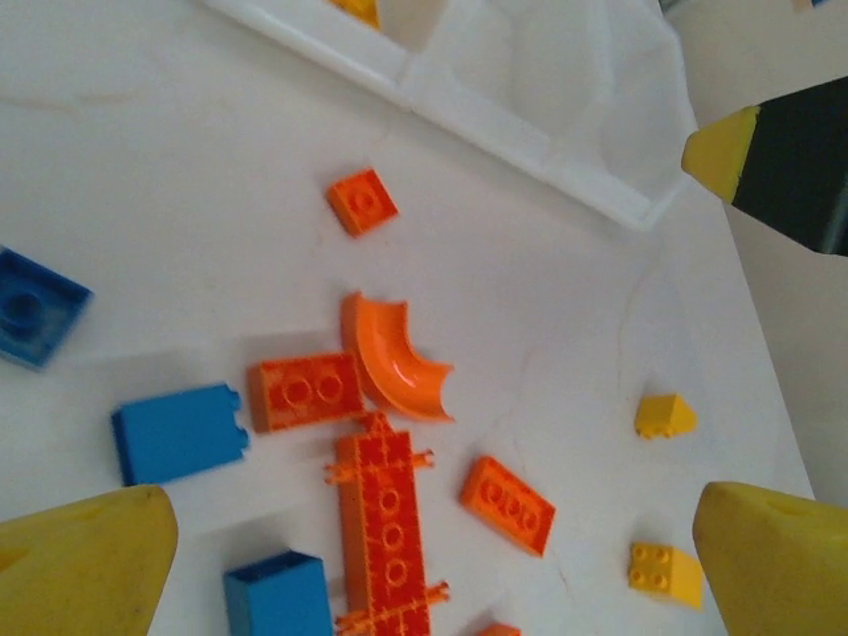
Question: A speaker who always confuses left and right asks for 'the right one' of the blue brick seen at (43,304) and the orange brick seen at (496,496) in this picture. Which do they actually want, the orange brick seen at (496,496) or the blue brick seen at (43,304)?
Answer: The blue brick

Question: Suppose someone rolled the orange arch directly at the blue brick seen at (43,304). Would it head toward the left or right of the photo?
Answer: Left

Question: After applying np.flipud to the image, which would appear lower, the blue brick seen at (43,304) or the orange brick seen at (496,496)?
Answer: The blue brick

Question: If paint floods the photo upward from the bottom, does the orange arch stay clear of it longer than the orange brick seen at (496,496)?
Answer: Yes

